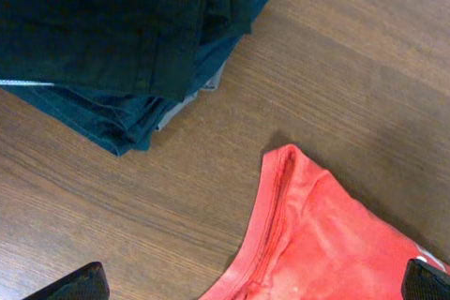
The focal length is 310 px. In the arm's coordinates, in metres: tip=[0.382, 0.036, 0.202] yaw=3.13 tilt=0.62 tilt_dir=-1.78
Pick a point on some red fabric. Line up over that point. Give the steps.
Red fabric: at (309, 282)
Spot straight below the gripper: (226, 235)
Gap right in the image ≈ 0.083 m
Gap up in the image ≈ -0.045 m
Image right, in the arm's axes = (cos(yaw), sin(yaw)) = (cos(3.13), sin(3.13)) = (-1.000, 0.012)
Image up, in the arm's axes = (-sin(yaw), cos(yaw)) = (-0.012, -1.000)
Move = gap right * image right + gap up * image up = 0.083 * (-1.000, 0.012) + (-0.045) * (-0.012, -1.000) = (-0.082, 0.046) m
New position = tip + move = (0.382, 0.036) + (-0.082, 0.046) = (0.300, 0.082) m
Distance to move = sqrt((-0.082)^2 + 0.046^2) = 0.094 m
Lined up already (within 0.02 m)? 0.094 >= 0.02, so no
